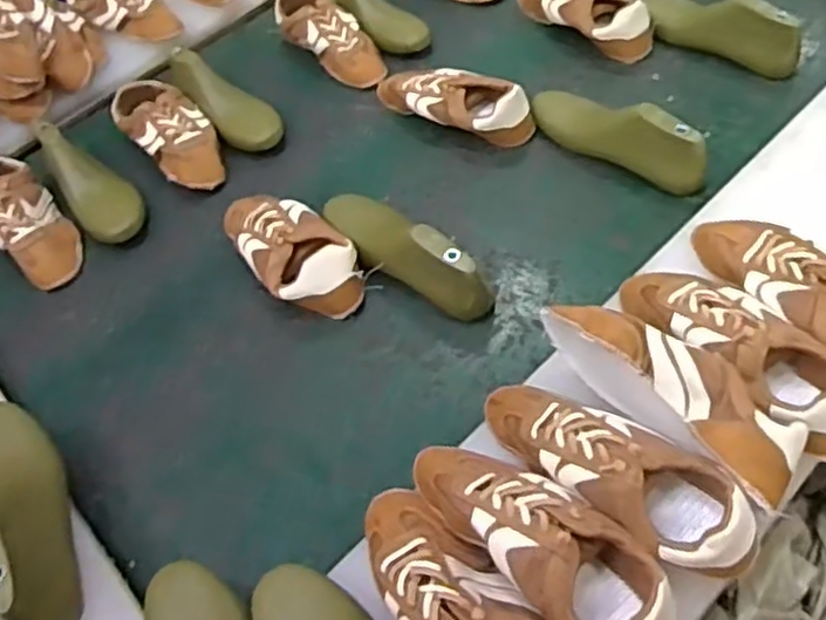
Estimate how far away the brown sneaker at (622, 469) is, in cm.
64.4
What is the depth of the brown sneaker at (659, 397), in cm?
66.7
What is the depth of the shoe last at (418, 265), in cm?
89.0
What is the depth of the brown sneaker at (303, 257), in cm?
92.2
